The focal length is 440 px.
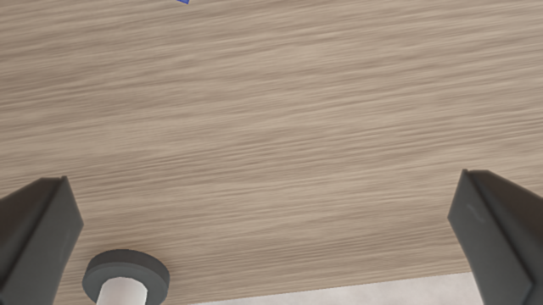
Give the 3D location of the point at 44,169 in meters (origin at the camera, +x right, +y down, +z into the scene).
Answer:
(-0.202, 0.015, 0.394)

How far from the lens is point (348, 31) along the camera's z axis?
32.3cm

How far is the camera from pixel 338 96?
0.356 meters

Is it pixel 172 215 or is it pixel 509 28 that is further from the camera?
pixel 172 215

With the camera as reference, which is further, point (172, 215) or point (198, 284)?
point (198, 284)

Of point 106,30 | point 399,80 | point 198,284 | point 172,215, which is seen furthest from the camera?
point 198,284

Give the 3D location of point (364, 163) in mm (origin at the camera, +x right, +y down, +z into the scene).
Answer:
(84, 10, 400)

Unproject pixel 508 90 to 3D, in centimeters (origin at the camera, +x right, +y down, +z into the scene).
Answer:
(19.1, -5.0, 35.6)

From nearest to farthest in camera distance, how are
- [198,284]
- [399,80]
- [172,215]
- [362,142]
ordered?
1. [399,80]
2. [362,142]
3. [172,215]
4. [198,284]

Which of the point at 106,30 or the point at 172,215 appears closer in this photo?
the point at 106,30

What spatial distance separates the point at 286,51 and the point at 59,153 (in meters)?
0.216

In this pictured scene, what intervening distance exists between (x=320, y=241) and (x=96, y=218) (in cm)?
22.6

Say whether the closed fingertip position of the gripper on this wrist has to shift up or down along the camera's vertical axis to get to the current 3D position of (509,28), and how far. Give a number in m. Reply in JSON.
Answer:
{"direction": "up", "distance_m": 0.100}

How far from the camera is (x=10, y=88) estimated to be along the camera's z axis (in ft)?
1.130

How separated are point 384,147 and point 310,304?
0.341 meters

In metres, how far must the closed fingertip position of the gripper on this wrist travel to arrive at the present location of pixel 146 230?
0.385

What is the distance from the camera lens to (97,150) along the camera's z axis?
15.09 inches

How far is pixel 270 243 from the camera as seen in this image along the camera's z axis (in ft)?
1.521

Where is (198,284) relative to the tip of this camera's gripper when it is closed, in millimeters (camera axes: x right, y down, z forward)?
(-81, 141, 415)

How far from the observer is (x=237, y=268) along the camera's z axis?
0.488 meters

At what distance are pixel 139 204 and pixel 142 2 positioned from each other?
19.7 cm

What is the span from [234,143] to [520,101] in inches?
9.41

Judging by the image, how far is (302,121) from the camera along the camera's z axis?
370 millimetres

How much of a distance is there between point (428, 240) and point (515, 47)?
218 mm

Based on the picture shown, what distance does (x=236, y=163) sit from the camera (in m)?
0.396

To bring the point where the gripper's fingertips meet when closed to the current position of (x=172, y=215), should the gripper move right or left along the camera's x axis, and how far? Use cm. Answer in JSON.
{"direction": "left", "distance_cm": 9.6}

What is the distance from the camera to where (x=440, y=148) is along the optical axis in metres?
0.391
